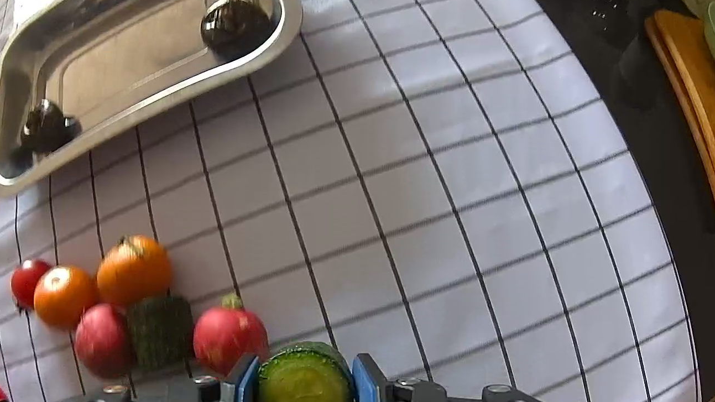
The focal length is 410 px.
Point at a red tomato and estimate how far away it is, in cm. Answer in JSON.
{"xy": [26, 277], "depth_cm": 22.1}
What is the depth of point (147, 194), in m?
0.241
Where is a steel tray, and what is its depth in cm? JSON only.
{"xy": [118, 52], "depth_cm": 26.7}
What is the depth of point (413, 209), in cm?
21.2
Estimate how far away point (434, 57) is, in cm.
22.2
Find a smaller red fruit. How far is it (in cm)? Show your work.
Location: (229, 332)
Edge pixels: (200, 361), (258, 318)
Apparent size = √((258 − 200)² + (361 − 318)²) = 72 px
Physical size ≈ 3.5 cm
Distance = focal length × physical size / apparent size = 410 × 3.5 / 72 = 19.9 cm
